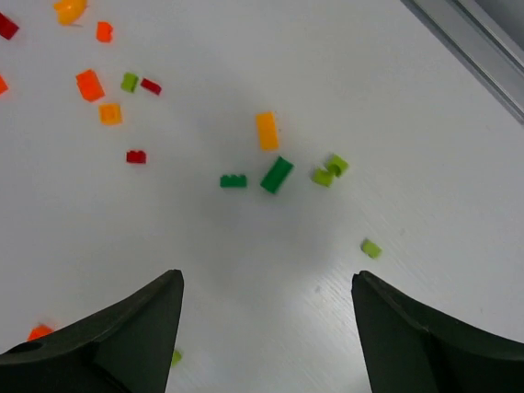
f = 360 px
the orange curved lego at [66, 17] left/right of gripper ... Left
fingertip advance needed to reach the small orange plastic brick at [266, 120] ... 8.2 inches
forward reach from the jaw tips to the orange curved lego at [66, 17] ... 11.2 inches
